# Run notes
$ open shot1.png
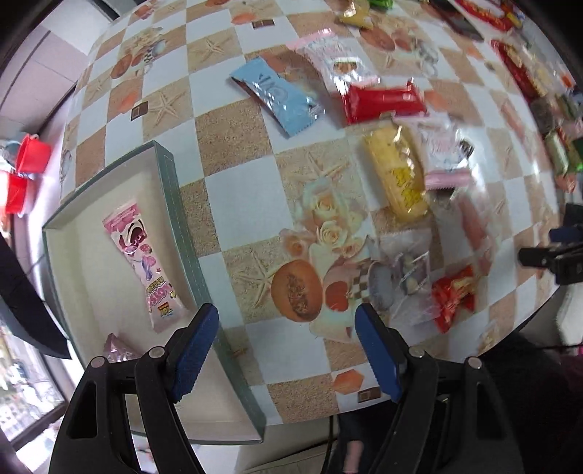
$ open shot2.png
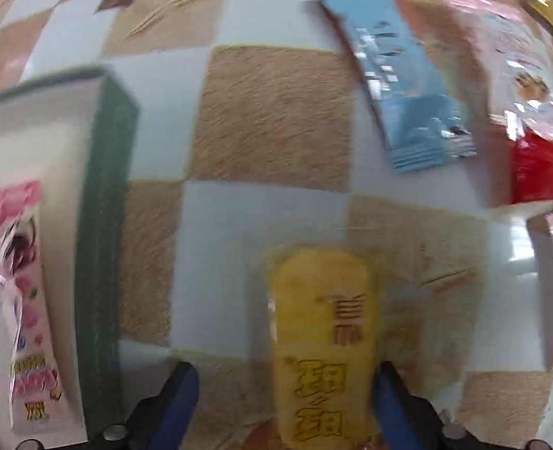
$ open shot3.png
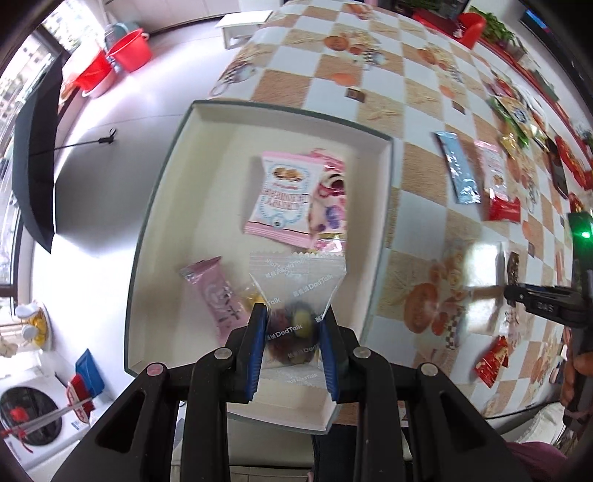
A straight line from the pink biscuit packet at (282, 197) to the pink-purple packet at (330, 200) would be 4 cm long.
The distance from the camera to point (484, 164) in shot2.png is 9 cm.
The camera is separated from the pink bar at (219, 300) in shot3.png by 20 cm.
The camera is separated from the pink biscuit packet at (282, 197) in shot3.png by 20 cm.
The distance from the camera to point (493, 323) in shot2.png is 9 cm.
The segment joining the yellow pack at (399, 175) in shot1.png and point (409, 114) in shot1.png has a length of 7 cm.
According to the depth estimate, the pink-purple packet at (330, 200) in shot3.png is 20 cm from the camera.
